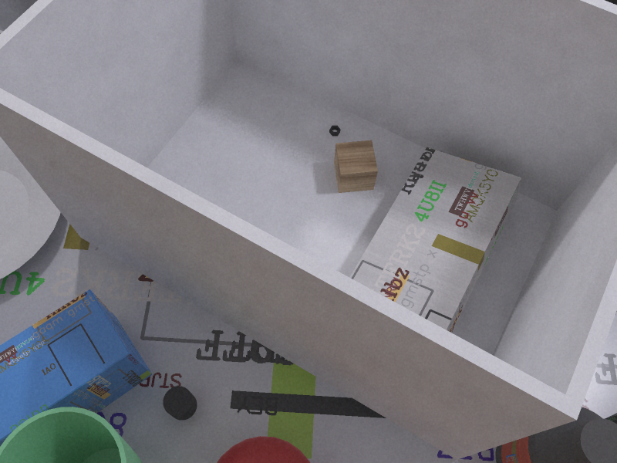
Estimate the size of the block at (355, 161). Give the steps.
True size: about 4.6 cm
Opposite edges: (353, 142), (358, 190)
Size in the image = sqrt((358 - 353)^2 + (190 - 142)^2) = 48 px
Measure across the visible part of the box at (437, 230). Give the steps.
True size: about 9.2 cm
Opposite edges: (391, 207), (488, 256)
Size in the image = sqrt((488 - 391)^2 + (256 - 207)^2) = 109 px
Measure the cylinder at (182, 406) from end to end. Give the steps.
True size: about 2.7 cm
Opposite edges: (167, 391), (191, 415)
Size in the image = sqrt((191 - 167)^2 + (415 - 391)^2) = 34 px
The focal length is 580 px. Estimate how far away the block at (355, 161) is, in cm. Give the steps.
Depth = focal length * true size / size in the image = 580 * 4.6 / 48 = 55.6 cm
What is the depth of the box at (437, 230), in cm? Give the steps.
Depth = focal length * true size / size in the image = 580 * 9.2 / 109 = 49.0 cm
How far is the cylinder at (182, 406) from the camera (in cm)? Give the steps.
Depth = focal length * true size / size in the image = 580 * 2.7 / 34 = 46.1 cm
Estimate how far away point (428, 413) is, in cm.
38.9
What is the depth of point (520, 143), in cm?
50.6
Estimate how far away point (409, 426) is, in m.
0.451
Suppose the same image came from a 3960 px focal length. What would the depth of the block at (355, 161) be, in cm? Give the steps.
Depth = focal length * true size / size in the image = 3960 * 4.6 / 48 = 379.5 cm
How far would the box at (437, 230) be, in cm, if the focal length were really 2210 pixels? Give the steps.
Depth = focal length * true size / size in the image = 2210 * 9.2 / 109 = 186.5 cm
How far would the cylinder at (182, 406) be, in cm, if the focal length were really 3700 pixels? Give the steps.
Depth = focal length * true size / size in the image = 3700 * 2.7 / 34 = 293.8 cm
